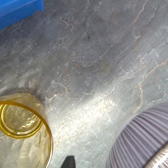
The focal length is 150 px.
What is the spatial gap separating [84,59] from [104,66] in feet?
0.113

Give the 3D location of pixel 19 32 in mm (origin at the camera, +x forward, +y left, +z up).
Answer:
(207, 89, 66)

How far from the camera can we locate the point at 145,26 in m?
0.247

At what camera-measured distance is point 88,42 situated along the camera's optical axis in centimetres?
23.0

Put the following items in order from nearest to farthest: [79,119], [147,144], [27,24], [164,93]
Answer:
[147,144]
[27,24]
[79,119]
[164,93]

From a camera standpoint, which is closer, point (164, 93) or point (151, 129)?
point (151, 129)

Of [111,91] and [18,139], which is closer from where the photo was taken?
[18,139]

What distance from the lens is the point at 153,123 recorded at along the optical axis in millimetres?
75

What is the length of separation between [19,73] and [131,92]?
184 mm

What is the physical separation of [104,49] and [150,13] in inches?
4.03

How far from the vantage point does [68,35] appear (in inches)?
8.72

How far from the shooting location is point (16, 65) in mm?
212

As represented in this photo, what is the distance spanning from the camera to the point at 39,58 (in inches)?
8.56

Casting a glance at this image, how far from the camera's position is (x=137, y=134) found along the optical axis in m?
0.076

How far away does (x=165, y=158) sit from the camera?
134 mm

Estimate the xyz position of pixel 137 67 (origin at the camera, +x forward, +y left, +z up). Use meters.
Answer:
(0.255, -0.096, 0.028)

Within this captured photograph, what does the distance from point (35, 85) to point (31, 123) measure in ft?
0.176

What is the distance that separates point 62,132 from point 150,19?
23.2 centimetres

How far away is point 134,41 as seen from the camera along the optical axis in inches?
9.71

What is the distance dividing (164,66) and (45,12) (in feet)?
0.730

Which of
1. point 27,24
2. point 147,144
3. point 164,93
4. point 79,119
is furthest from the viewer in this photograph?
point 164,93

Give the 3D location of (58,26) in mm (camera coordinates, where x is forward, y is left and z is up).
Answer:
(217, 37, 79)

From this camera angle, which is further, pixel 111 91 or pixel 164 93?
pixel 164 93
